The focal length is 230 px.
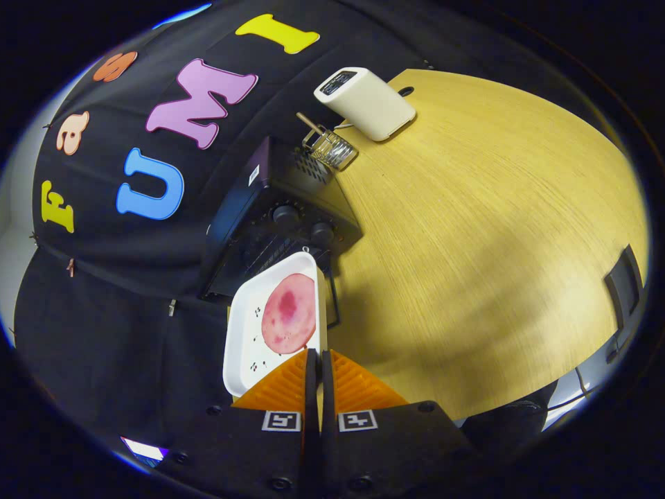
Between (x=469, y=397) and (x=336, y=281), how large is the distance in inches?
12.25

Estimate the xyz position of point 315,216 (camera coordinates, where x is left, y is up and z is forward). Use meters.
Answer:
(0.024, 0.054, 0.317)

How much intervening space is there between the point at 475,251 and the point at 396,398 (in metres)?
0.23

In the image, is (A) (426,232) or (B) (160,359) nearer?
(A) (426,232)

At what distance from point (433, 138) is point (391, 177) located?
0.397 feet

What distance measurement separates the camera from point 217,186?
2.506ft

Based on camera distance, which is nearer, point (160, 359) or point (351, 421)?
point (351, 421)

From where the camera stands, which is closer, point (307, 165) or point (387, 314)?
point (387, 314)

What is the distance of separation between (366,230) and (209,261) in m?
0.29

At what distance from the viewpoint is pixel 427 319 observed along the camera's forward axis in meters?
0.26

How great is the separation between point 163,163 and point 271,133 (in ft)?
1.41

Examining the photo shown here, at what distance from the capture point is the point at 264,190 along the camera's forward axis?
26.3 cm

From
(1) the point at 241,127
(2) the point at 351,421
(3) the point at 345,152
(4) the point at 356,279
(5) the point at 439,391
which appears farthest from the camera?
(1) the point at 241,127

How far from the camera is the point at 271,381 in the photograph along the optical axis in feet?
0.31

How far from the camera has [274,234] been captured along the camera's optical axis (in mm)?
328

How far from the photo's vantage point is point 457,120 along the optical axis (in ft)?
0.98

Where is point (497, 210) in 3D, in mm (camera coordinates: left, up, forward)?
(-207, 59, 227)

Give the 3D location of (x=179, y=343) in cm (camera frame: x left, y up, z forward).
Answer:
(66.3, -46.4, 74.1)

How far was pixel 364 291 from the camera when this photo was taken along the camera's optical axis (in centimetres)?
35.4

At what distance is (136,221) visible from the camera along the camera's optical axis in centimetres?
71.4

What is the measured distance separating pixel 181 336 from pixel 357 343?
87.8 cm

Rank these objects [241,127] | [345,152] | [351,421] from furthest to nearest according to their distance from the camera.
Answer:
[241,127]
[345,152]
[351,421]

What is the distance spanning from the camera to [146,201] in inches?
26.75
